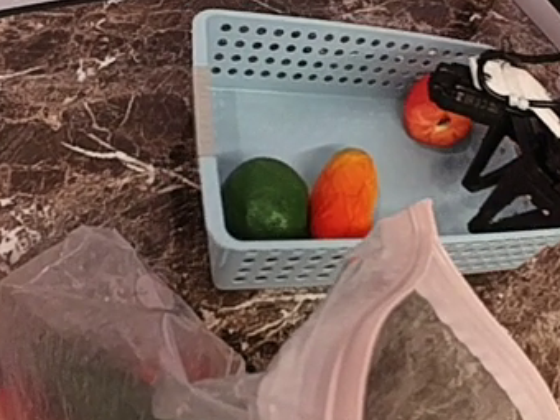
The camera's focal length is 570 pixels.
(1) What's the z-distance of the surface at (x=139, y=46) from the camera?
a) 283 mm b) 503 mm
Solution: b
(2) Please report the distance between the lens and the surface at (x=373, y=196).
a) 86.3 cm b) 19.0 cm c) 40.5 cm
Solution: c
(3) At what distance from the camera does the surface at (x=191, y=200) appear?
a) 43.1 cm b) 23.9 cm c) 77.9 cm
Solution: a
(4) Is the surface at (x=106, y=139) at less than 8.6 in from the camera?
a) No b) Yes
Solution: a
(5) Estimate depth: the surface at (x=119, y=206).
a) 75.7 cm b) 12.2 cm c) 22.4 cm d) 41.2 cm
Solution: d
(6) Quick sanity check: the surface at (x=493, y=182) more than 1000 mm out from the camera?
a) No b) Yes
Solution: a
